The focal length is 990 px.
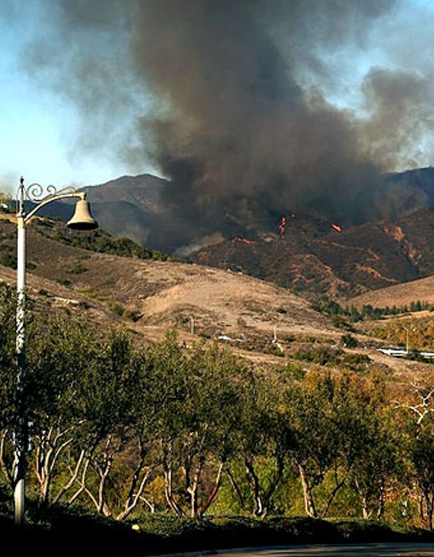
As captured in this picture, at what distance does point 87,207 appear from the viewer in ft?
77.6

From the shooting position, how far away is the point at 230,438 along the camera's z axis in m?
43.8

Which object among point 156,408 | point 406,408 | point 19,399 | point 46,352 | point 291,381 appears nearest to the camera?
point 19,399

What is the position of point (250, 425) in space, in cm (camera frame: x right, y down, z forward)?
(155, 673, 4518)

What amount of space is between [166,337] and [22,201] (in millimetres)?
16079

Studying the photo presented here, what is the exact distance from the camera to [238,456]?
160 ft

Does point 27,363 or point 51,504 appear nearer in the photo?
point 27,363

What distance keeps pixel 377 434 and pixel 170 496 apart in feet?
61.1

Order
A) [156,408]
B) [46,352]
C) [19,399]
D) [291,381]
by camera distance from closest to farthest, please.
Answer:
[19,399] < [46,352] < [156,408] < [291,381]

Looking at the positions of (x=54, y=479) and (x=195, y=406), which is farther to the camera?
(x=54, y=479)

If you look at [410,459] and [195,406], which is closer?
[195,406]

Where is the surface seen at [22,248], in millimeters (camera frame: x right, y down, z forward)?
(-4850, -745, 24664)

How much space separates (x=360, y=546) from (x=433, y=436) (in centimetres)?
2324

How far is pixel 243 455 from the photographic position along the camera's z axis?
4689 cm

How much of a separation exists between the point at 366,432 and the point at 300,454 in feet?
18.9

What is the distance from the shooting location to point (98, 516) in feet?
104

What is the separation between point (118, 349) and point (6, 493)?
6910mm

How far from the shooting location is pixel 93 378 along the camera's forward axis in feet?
103

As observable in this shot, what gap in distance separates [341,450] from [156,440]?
14.9 m

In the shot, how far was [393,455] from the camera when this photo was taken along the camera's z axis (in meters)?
60.2

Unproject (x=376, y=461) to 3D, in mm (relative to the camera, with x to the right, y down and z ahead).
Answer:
(9417, 10829, 58502)

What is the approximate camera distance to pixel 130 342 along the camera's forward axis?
112ft

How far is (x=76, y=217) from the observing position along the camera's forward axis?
23317 millimetres
